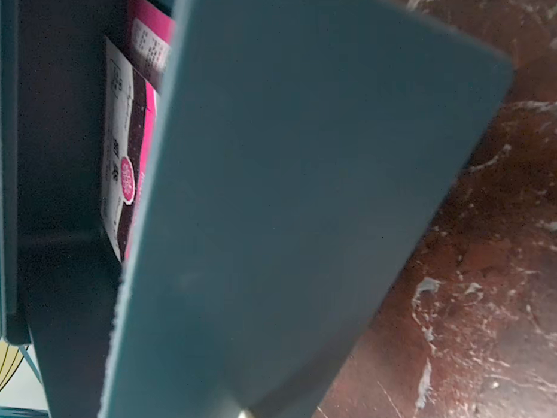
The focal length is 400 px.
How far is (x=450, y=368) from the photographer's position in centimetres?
16.9

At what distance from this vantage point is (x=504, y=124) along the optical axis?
156 mm

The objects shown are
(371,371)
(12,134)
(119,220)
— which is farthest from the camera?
(119,220)

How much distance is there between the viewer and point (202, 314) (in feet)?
0.234

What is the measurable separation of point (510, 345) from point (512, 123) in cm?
7.5

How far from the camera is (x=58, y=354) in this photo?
191 millimetres

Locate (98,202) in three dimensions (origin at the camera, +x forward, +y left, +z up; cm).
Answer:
(26.5, 12.2, 0.4)

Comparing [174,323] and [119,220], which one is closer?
[174,323]

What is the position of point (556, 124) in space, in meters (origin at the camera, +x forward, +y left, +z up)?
(0.143, -0.091, 0.025)

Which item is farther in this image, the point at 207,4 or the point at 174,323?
the point at 174,323

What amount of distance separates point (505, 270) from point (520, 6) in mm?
87

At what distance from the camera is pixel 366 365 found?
0.665 feet

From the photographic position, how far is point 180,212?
58 millimetres

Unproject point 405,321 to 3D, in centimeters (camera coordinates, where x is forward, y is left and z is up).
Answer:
(18.6, -5.7, -4.9)

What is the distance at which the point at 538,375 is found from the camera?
0.473 feet

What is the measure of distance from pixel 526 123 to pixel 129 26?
0.193 metres

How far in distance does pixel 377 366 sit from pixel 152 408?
5.74 inches

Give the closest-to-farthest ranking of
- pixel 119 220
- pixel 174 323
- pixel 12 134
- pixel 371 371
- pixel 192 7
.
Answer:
pixel 192 7 < pixel 174 323 < pixel 12 134 < pixel 371 371 < pixel 119 220

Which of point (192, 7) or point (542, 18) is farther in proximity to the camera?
point (542, 18)

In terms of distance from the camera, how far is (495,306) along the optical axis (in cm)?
15.6

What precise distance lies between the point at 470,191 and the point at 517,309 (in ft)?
0.145

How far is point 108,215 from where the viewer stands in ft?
0.826
